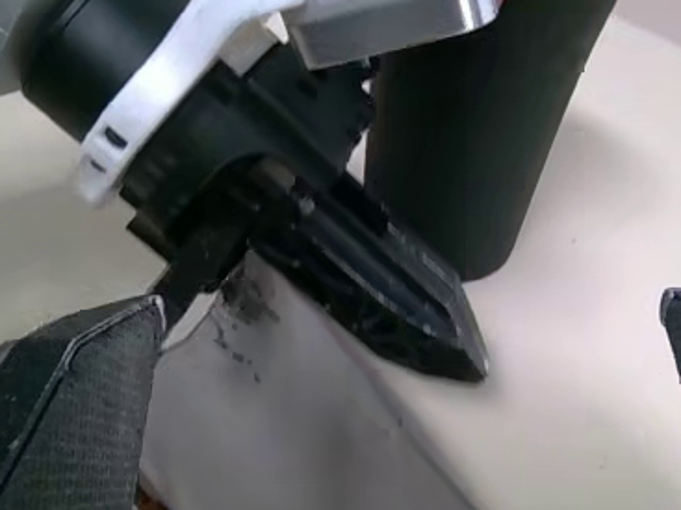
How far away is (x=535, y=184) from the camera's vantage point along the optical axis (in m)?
0.257

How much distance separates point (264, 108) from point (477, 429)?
11.4cm

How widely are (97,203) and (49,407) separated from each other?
10.6 cm

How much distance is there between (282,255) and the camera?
18.8cm

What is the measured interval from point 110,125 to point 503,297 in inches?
6.36

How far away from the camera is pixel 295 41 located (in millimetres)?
155

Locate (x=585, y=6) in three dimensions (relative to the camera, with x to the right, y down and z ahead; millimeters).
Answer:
(66, -67, 199)

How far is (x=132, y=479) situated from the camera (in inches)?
3.49

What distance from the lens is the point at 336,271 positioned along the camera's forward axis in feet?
0.616

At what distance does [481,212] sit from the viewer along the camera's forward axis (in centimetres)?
24.5

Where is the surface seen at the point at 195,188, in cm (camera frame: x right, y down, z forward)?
(-3.2, -1.5, 16.4)

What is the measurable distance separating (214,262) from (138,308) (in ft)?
0.266

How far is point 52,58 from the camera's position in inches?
6.51

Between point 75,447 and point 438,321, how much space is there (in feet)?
0.463

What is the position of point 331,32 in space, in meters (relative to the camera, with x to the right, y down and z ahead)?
(-0.002, -0.045, 0.150)

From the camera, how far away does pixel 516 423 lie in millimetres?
219

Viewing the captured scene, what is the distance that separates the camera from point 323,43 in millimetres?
153

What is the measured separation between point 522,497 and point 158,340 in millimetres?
136
